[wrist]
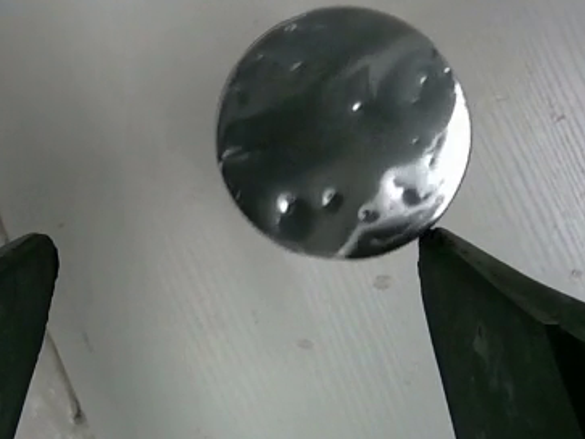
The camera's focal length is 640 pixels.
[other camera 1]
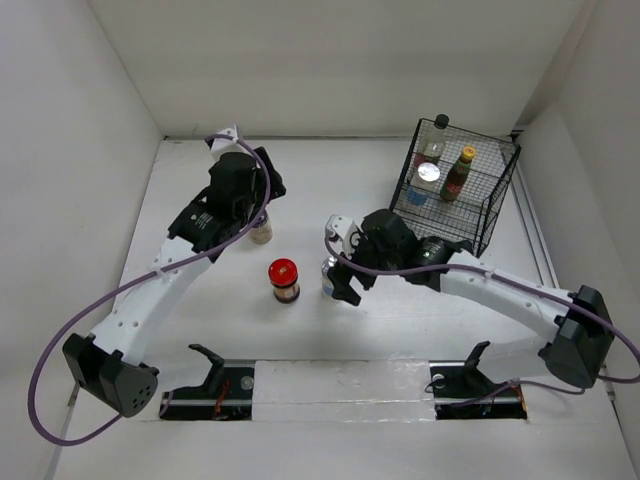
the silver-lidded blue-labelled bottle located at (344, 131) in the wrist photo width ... 5.7 cm
